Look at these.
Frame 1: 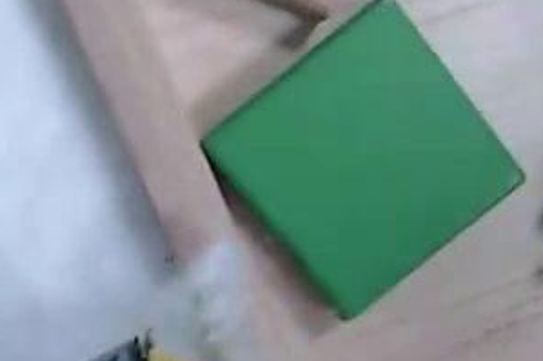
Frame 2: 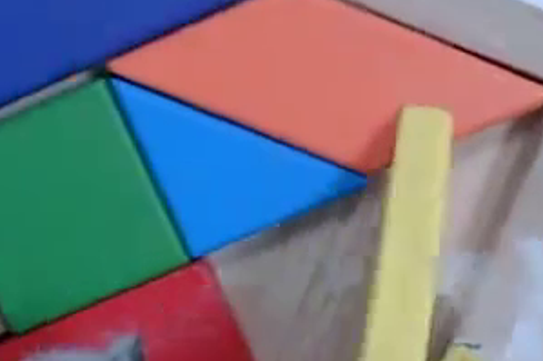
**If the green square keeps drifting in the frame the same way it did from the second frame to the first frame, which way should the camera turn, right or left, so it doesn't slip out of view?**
right

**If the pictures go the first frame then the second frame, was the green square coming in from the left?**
no

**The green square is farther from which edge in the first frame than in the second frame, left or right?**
left

